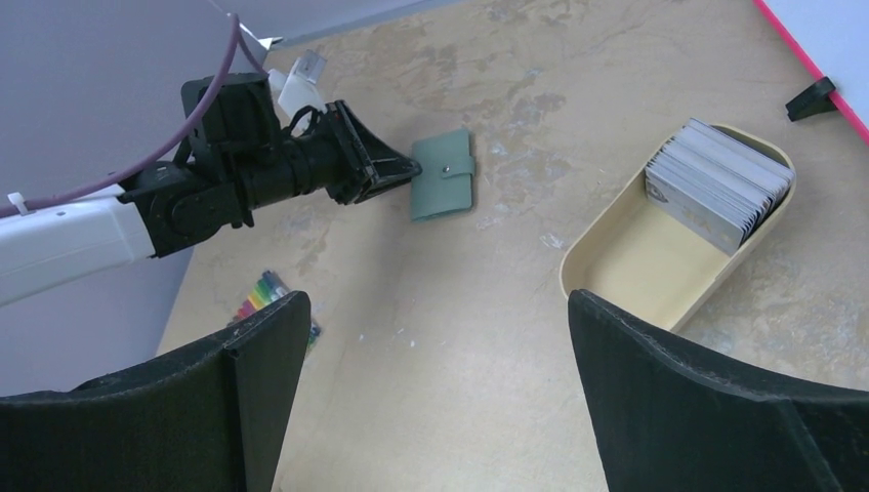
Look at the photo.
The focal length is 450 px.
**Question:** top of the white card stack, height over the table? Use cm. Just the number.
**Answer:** 6.1

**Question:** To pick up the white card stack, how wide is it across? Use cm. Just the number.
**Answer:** 8.9

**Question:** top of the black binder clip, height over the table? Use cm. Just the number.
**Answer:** 3.6

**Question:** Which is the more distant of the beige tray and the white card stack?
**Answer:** beige tray

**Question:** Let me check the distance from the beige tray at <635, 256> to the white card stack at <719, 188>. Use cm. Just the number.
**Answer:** 9.1

